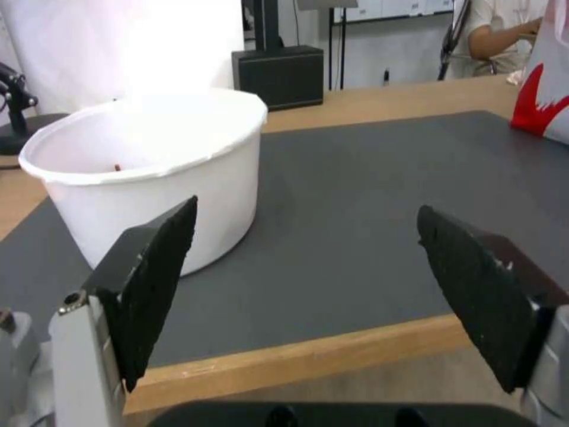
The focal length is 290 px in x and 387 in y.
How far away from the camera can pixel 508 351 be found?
8.0 centimetres

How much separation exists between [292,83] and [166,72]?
13.48 inches

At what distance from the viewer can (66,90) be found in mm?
724

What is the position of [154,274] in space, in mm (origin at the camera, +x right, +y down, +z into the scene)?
(-40, 14, 92)

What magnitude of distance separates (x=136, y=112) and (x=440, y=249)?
371 mm

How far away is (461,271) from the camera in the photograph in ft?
0.321

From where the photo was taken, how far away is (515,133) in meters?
0.494

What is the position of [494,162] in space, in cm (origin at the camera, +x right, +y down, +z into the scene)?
(31.0, -5.9, 41.4)

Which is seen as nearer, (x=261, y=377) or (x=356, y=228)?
(x=261, y=377)

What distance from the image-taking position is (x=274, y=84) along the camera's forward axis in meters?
0.639

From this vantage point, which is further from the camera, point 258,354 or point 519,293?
point 258,354

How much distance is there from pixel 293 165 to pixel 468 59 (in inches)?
80.07

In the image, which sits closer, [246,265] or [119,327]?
[119,327]

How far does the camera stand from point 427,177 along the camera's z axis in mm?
391

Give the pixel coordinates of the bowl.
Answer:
(152, 172)

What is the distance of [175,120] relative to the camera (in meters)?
0.397

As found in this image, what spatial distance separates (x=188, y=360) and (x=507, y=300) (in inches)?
7.61

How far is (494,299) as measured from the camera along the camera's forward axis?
0.277 feet
